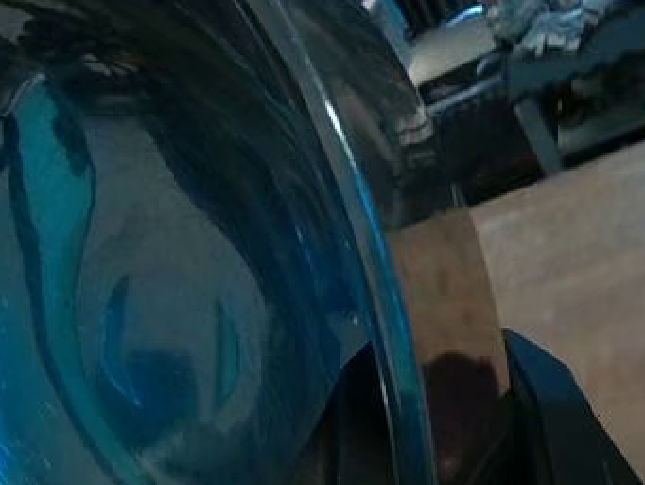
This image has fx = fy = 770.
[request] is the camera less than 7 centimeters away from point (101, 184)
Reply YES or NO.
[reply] NO.
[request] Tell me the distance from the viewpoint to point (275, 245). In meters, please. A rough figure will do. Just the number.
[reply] 0.11
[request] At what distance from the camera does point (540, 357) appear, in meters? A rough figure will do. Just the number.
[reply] 0.09
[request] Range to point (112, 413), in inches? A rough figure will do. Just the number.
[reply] 6
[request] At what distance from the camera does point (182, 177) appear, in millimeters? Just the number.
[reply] 123
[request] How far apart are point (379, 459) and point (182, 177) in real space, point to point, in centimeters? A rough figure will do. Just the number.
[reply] 6
